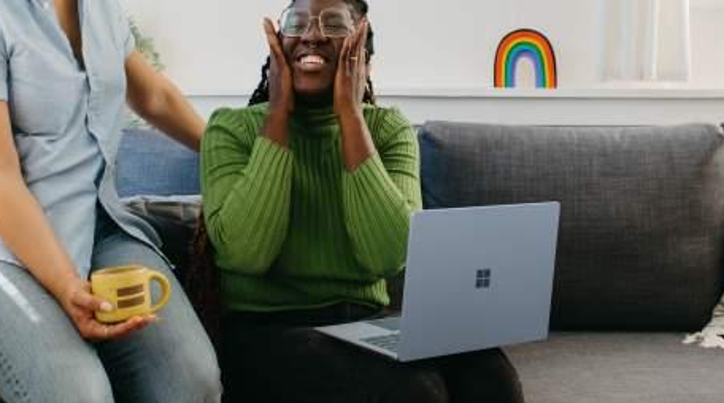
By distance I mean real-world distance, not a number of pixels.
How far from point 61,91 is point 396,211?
563mm

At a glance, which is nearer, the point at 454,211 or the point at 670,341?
the point at 454,211

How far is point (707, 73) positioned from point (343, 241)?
1305 mm

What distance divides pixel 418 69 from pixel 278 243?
1069 mm

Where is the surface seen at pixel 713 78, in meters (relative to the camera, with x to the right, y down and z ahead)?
(0.89, -0.31, 2.74)

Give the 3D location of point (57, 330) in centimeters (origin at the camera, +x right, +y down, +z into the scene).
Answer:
(-42, 18, 152)

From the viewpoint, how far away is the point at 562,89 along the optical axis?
2.65 metres

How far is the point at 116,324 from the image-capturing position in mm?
1517

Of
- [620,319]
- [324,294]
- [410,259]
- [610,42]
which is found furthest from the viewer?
[610,42]

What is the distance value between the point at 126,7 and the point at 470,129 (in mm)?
1025

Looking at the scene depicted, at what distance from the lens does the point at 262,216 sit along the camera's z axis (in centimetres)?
178

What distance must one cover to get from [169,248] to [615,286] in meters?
0.89

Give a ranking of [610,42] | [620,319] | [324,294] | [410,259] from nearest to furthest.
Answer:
[410,259]
[324,294]
[620,319]
[610,42]

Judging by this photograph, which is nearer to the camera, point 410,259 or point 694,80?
point 410,259

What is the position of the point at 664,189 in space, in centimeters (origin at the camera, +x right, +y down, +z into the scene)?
(62, -2, 222)

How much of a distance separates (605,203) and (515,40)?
0.65 metres

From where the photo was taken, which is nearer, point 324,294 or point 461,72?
point 324,294

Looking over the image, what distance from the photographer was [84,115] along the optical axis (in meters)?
1.72

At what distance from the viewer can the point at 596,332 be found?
223 cm

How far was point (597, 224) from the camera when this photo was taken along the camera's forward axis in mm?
2201

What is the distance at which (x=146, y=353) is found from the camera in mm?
1603

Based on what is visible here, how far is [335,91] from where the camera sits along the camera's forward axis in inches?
73.6

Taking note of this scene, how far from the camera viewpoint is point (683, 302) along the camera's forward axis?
7.27 feet
